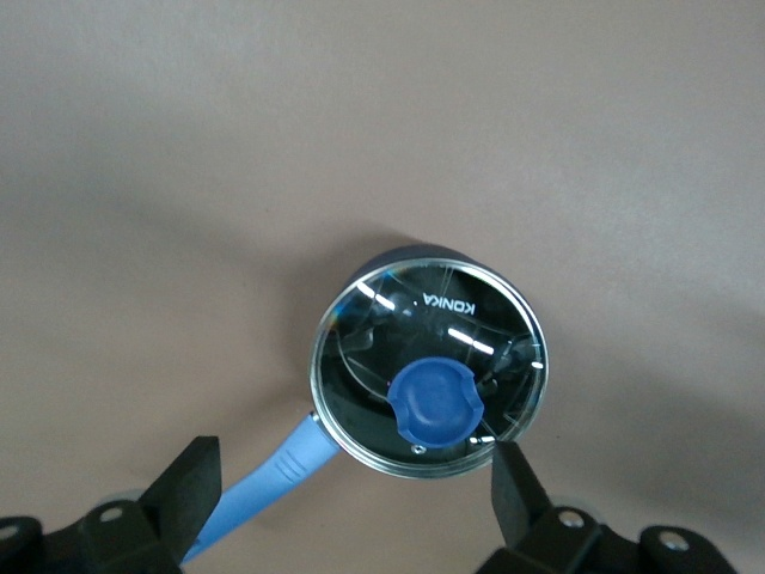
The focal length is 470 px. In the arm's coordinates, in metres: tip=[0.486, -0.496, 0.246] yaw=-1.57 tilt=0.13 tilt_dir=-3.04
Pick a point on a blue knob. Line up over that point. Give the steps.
Blue knob: at (434, 400)
Spot straight below the gripper: (368, 323)
Offset right in the picture ≈ 0.041 m
Offset up in the picture ≈ -0.033 m
Picture right, in the arm's axes = (cos(yaw), sin(yaw)) = (cos(-1.57), sin(-1.57)) = (0.001, -1.000)
Picture up, in the arm's axes = (-sin(yaw), cos(yaw)) = (1.000, 0.001)
Move = offset right * picture right + offset up * picture up = 0.041 * (0.001, -1.000) + (-0.033) * (1.000, 0.001) = (-0.033, -0.041) m
New position = tip + move = (0.486, -0.496) + (-0.033, -0.041) = (0.453, -0.537) m
Distance to move = sqrt((-0.033)^2 + (-0.041)^2) = 0.053 m
Lined up before moving (within 0.02 m)? 0.053 >= 0.02, so no
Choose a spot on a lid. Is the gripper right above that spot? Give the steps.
Lid: at (428, 361)
Spot straight below the gripper: (368, 323)
Offset right in the picture ≈ 0.037 m
Offset up in the picture ≈ -0.006 m
Picture right, in the arm's axes = (cos(yaw), sin(yaw)) = (cos(-1.57), sin(-1.57)) = (0.001, -1.000)
Picture up, in the arm's axes = (-sin(yaw), cos(yaw)) = (1.000, 0.001)
Move = offset right * picture right + offset up * picture up = 0.037 * (0.001, -1.000) + (-0.006) * (1.000, 0.001) = (-0.006, -0.037) m
New position = tip + move = (0.486, -0.496) + (-0.006, -0.037) = (0.480, -0.533) m
Distance to move = sqrt((-0.006)^2 + (-0.037)^2) = 0.037 m
Lined up (within 0.02 m)? 0.037 >= 0.02, so no
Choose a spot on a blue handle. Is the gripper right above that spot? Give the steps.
Blue handle: at (308, 447)
Spot straight below the gripper: (368, 323)
Offset right in the picture ≈ -0.047 m
Offset up in the picture ≈ -0.094 m
Picture right, in the arm's axes = (cos(yaw), sin(yaw)) = (cos(-1.57), sin(-1.57)) = (0.001, -1.000)
Picture up, in the arm's axes = (-sin(yaw), cos(yaw)) = (1.000, 0.001)
Move = offset right * picture right + offset up * picture up = -0.047 * (0.001, -1.000) + (-0.094) * (1.000, 0.001) = (-0.094, 0.047) m
New position = tip + move = (0.486, -0.496) + (-0.094, 0.047) = (0.392, -0.449) m
Distance to move = sqrt((-0.094)^2 + 0.047^2) = 0.105 m
Lined up (within 0.02 m)? 0.105 >= 0.02, so no
